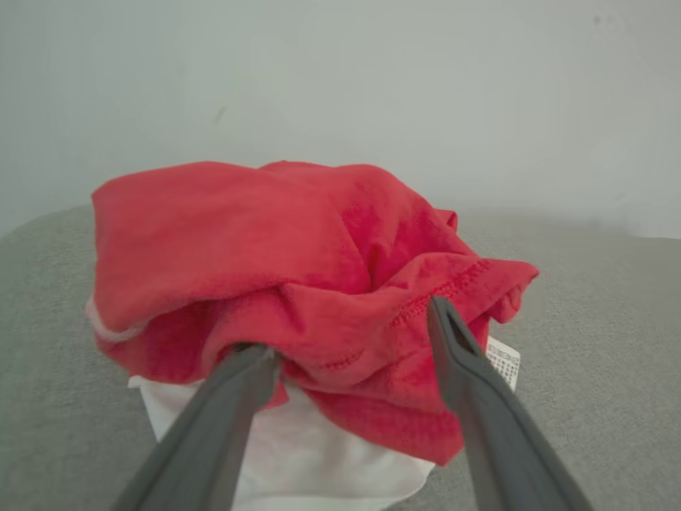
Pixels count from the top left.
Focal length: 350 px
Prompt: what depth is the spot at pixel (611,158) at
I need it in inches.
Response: That's 17.6 inches.

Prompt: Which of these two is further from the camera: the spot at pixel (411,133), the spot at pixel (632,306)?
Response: The spot at pixel (411,133) is the more distant one.

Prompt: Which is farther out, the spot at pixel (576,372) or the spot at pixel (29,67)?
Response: My answer is the spot at pixel (29,67).

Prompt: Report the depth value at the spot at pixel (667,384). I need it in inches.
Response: Looks like 8.1 inches.

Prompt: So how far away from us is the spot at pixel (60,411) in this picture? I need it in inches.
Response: About 5.9 inches from the camera.

